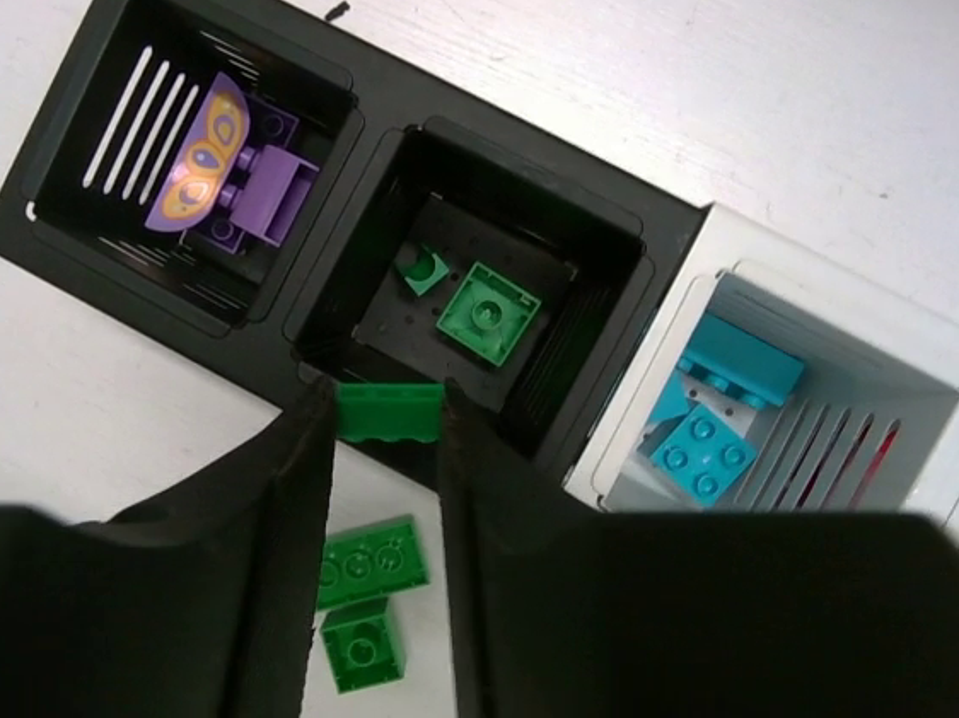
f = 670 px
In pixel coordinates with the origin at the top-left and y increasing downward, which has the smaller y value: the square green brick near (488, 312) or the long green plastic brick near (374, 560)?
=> the square green brick
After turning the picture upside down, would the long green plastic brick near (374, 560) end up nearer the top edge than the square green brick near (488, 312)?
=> yes
